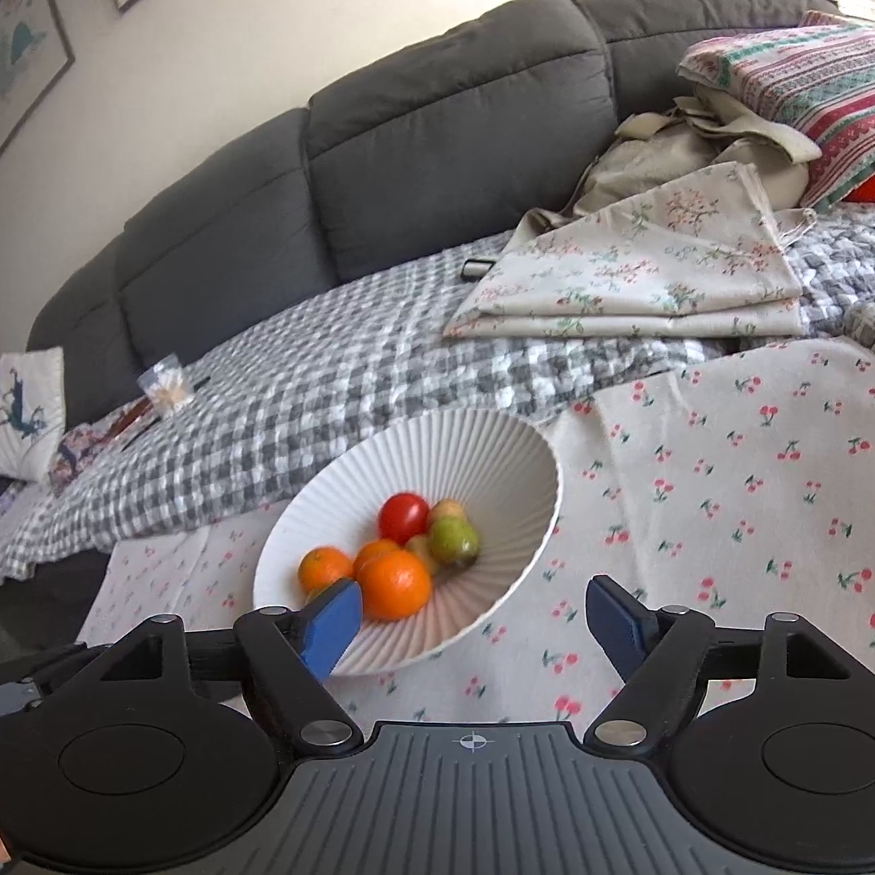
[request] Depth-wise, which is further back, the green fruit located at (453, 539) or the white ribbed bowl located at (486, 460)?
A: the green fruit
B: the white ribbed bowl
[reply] B: the white ribbed bowl
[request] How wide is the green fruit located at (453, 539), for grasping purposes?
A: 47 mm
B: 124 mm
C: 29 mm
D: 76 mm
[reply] C: 29 mm
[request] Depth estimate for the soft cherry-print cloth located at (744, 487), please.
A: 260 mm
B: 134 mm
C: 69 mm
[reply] A: 260 mm
